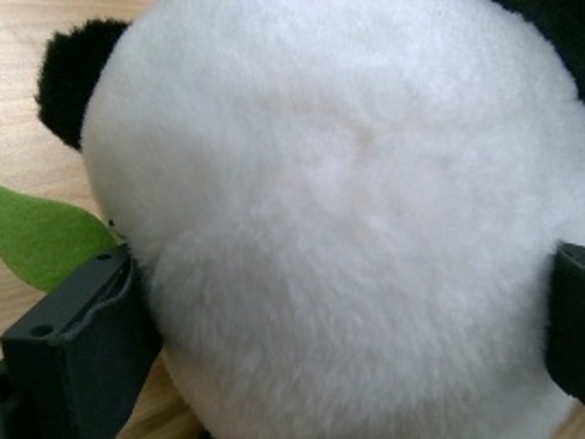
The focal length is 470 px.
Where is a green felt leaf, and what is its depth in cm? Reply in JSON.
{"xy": [35, 233], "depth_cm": 10.8}
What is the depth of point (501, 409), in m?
0.09
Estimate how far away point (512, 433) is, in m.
0.09
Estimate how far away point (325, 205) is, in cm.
7.8
